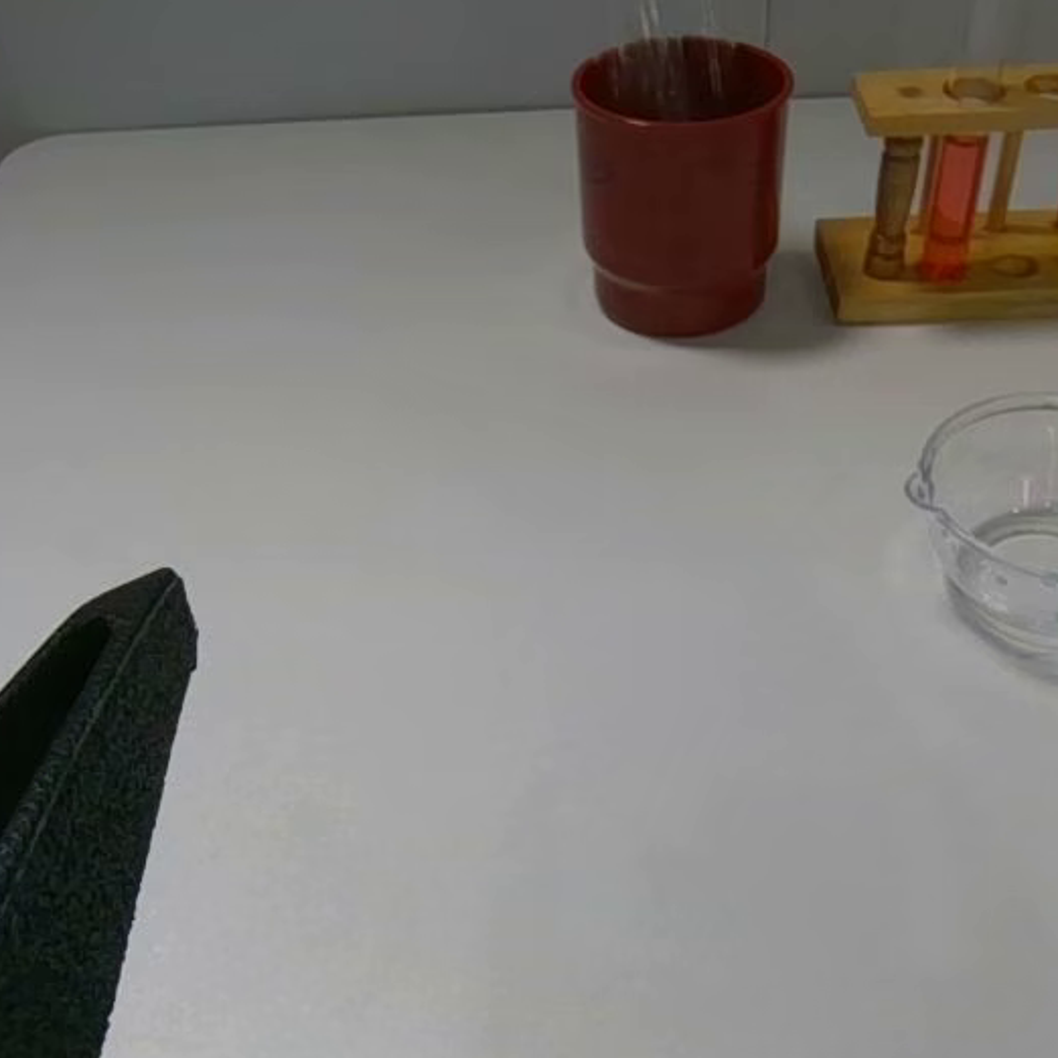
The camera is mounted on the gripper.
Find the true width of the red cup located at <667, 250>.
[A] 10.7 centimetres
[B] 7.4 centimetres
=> B
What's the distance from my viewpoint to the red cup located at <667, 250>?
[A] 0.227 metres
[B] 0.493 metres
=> B
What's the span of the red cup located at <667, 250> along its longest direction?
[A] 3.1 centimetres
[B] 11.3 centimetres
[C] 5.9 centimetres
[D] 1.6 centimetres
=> B
